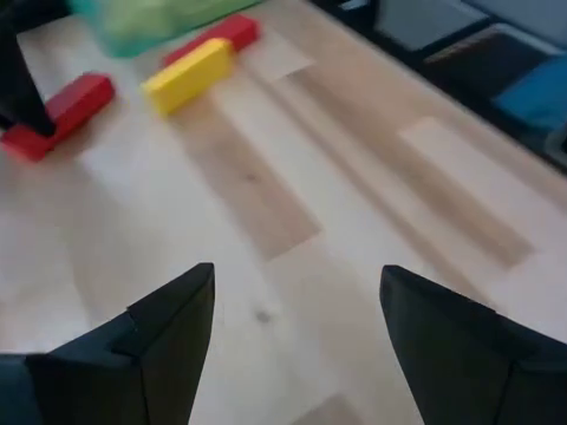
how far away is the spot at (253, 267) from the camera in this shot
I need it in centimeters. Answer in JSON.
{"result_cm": 20.9}

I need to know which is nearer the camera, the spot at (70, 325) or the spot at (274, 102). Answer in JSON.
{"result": "spot at (70, 325)"}

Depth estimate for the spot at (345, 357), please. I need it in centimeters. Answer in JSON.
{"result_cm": 17.9}

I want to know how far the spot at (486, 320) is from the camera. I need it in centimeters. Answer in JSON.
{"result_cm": 7.3}

